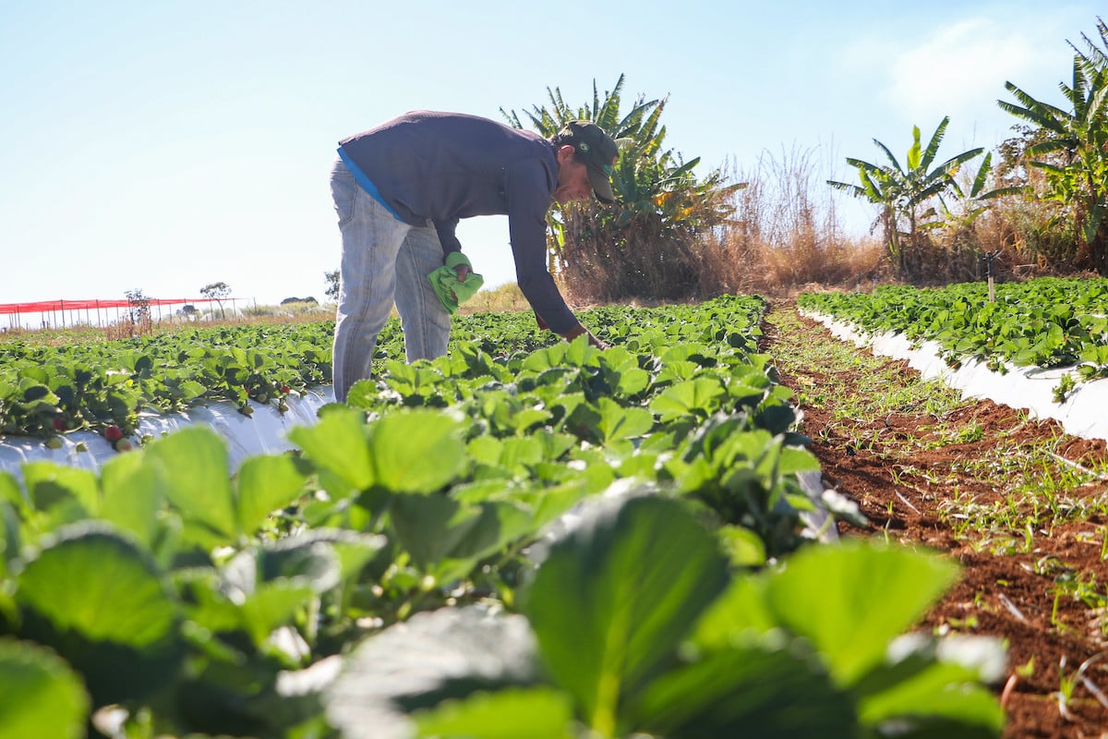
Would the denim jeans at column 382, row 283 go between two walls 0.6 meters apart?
Yep

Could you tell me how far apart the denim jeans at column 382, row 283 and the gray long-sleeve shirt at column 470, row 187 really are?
0.41 meters

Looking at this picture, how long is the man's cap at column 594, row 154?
0.28 meters

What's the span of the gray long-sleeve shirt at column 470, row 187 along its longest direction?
0.82 meters

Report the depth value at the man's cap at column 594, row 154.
2.87 meters

